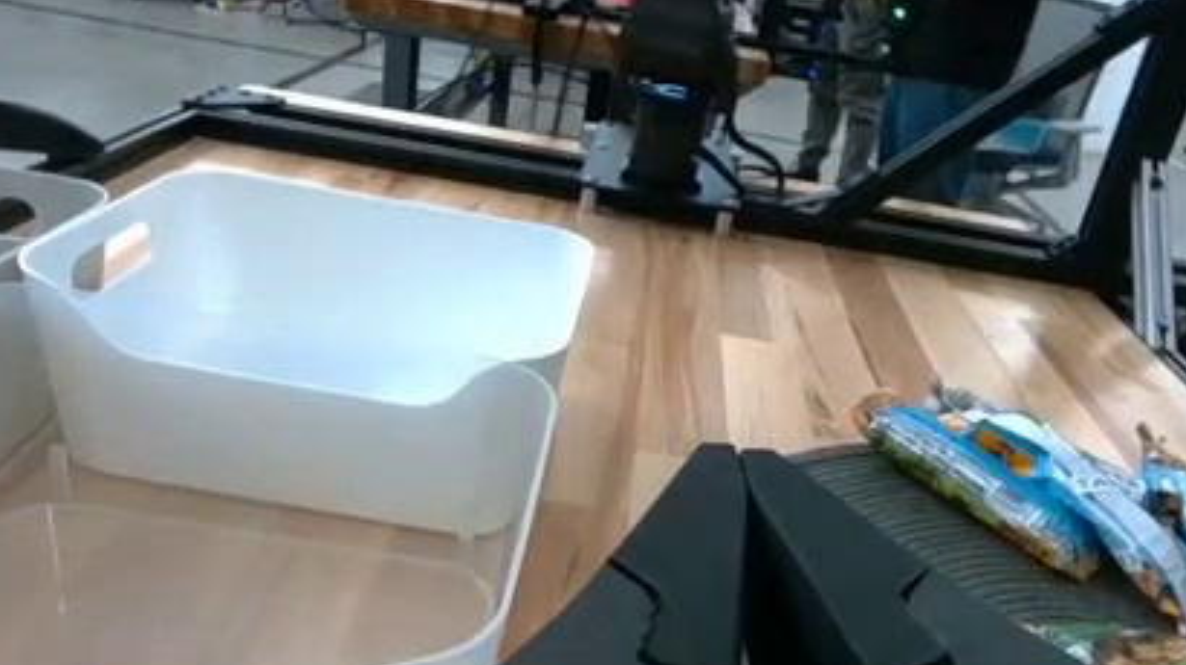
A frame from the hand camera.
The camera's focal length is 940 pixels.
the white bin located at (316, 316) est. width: 17.1 centimeters
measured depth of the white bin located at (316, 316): 45.5 centimeters
